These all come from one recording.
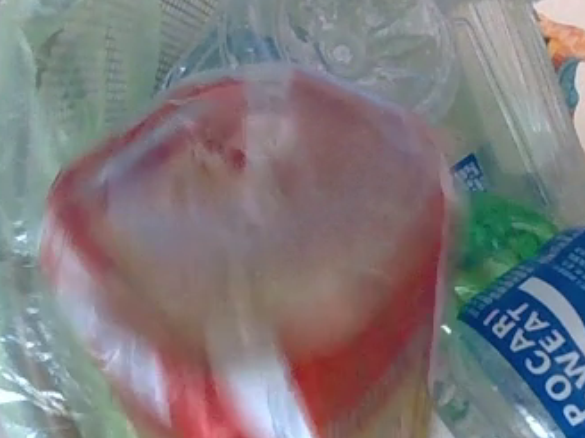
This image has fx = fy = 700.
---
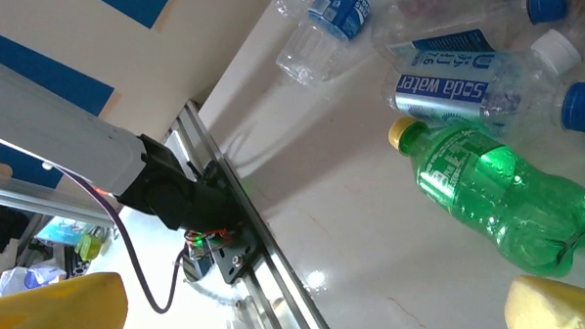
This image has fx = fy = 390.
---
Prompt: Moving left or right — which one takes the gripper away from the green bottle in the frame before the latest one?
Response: left

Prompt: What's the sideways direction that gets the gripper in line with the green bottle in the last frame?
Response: right

